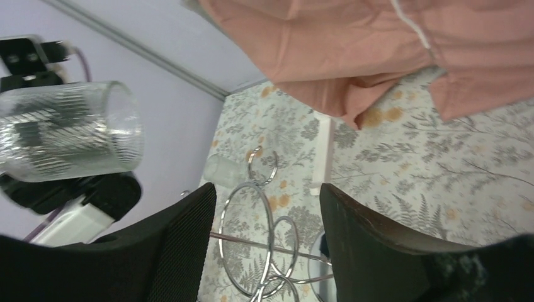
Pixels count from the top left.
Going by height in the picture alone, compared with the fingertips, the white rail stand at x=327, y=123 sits higher.
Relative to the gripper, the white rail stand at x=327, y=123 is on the right.
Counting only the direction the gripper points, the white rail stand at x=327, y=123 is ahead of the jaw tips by 32.7 cm.
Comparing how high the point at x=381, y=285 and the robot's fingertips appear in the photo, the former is lower.
